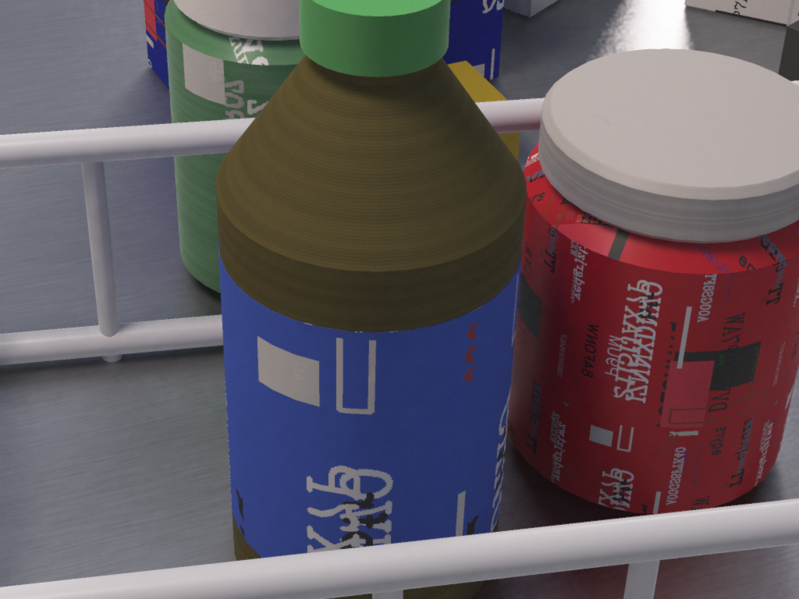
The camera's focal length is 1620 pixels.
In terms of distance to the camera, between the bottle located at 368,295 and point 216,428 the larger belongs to point 216,428.
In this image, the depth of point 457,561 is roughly thirty centimetres.
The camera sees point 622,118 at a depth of thirty-eight centimetres.
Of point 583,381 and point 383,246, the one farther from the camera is point 583,381.
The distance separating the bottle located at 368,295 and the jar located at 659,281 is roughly eight centimetres.
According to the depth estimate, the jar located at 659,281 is thirty-seven centimetres from the camera.
